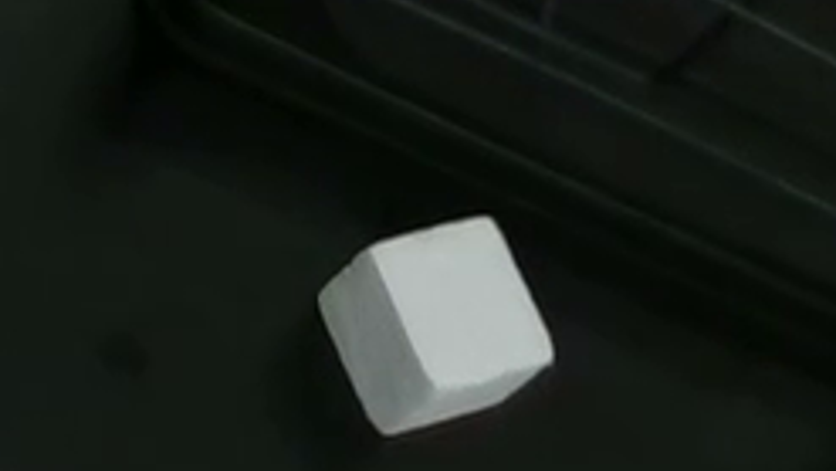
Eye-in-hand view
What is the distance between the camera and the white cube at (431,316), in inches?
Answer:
16.8in
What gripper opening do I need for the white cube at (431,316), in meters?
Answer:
0.041m
